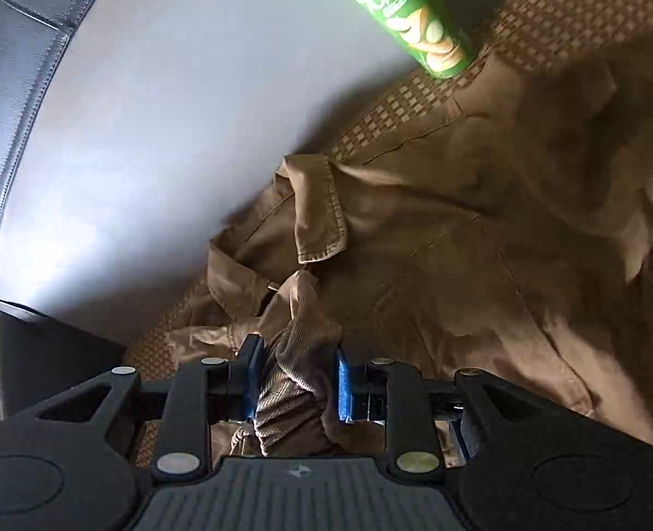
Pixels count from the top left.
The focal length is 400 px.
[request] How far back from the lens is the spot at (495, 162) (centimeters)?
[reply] 32.6 centimetres.
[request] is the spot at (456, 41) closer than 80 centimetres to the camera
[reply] Yes.
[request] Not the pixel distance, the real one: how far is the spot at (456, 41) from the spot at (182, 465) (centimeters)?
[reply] 42.2 centimetres.
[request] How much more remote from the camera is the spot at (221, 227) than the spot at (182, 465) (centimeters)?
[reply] 55.7 centimetres.
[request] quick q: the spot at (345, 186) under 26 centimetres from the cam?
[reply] No.
